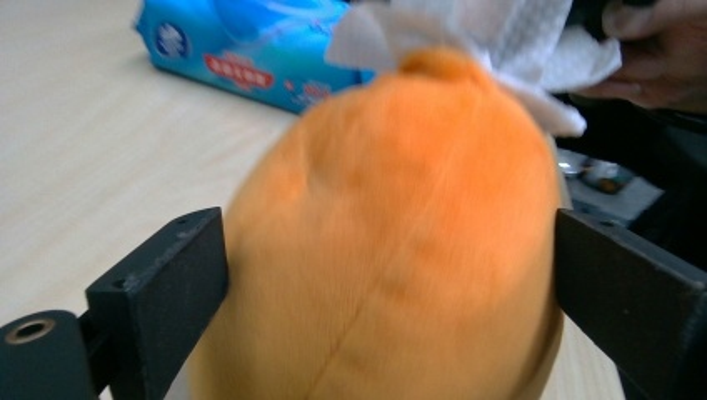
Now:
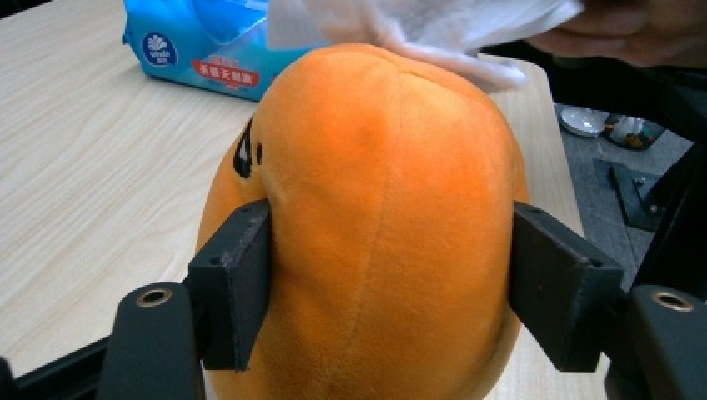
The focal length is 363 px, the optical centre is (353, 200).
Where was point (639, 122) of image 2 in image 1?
[612, 168]
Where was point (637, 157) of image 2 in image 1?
[609, 200]
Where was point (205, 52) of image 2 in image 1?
[220, 48]
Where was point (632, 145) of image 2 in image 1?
[606, 189]
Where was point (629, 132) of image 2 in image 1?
[602, 176]
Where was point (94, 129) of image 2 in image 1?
[93, 112]
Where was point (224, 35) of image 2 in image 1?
[242, 34]
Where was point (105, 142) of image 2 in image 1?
[105, 126]
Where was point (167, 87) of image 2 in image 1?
[173, 79]
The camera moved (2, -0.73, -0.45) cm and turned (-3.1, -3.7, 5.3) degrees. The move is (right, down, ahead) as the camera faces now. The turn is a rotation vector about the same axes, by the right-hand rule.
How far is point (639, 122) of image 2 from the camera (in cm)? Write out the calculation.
In image 1: (612, 168)
Lens distortion: small
Without the rotation = (612, 168) rotated by (3.1, 3.7, -5.3) degrees = (646, 120)
Disparity in x = 646 - 639 = 7 px, too small to triangulate
Depth: about 137.8 cm
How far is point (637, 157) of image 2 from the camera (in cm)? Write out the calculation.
In image 1: (609, 200)
Lens distortion: small
Without the rotation = (609, 200) rotated by (3.1, 3.7, -5.3) degrees = (645, 154)
Disparity in x = 645 - 637 = 8 px, too small to triangulate
Depth: about 136.9 cm
